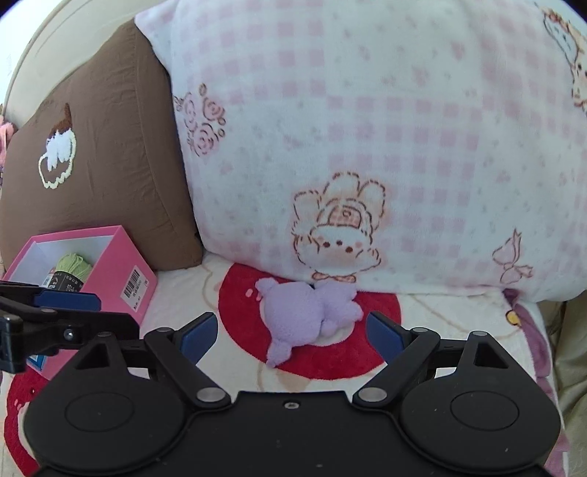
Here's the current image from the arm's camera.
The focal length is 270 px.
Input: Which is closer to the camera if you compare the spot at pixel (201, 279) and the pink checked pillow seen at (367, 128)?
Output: the pink checked pillow seen at (367, 128)
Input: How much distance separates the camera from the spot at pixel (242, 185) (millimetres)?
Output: roughly 282 mm
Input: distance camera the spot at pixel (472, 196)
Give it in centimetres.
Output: roughly 22.5 cm
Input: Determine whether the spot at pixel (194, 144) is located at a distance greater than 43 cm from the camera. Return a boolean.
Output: false
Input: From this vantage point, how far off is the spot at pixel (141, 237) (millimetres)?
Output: roughly 332 mm
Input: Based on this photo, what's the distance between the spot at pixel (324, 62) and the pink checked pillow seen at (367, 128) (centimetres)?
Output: roughly 7.2 cm
